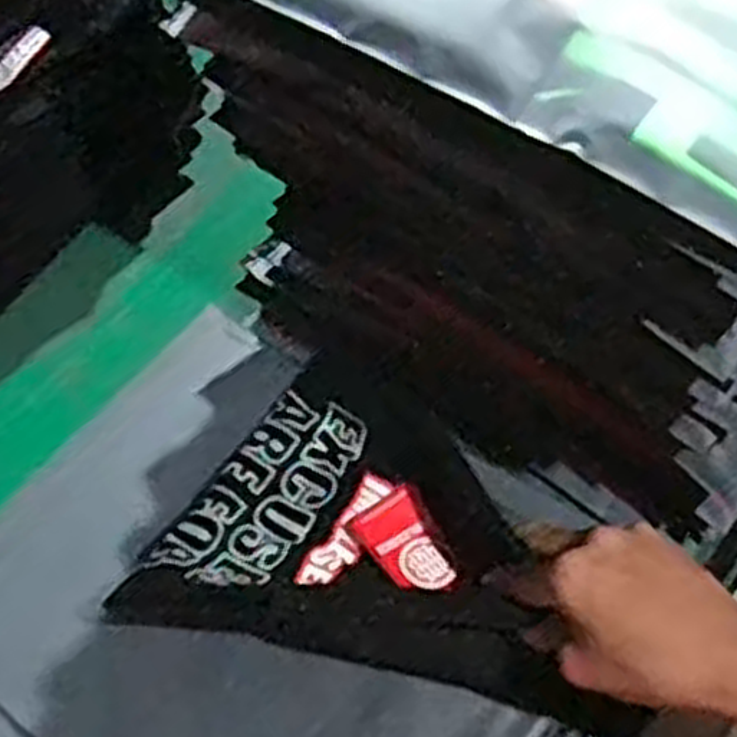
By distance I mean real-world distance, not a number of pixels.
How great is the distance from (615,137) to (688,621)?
0.224 m

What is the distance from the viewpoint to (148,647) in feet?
2.206

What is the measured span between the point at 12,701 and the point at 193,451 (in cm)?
17.5

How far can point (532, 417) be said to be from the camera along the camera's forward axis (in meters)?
0.684

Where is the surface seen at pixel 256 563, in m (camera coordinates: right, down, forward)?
(-0.064, 0.112, 0.655)

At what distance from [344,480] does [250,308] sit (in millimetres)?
160

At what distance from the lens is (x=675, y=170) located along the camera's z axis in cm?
43.5

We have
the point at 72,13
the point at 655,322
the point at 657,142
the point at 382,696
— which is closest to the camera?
the point at 657,142

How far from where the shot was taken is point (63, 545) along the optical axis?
71.6 cm

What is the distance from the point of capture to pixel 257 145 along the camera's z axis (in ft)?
2.171

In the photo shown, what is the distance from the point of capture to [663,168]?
1.431 ft

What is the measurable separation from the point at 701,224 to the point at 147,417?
44.1 cm

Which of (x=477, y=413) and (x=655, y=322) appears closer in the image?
(x=655, y=322)

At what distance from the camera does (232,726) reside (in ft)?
2.125

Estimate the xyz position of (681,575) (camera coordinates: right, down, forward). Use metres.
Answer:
(0.150, 0.099, 0.525)

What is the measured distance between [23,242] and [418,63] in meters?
0.395

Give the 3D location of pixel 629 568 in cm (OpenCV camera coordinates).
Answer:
(12.5, 9.5, 52.6)

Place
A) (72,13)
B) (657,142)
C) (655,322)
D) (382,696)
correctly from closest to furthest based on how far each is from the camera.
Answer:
(657,142), (655,322), (382,696), (72,13)

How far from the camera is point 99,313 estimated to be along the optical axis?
821 mm

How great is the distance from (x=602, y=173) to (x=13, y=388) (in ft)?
1.649

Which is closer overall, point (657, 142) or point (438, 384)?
point (657, 142)

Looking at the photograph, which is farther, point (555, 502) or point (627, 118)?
point (555, 502)

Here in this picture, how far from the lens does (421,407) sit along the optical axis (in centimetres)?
70.0
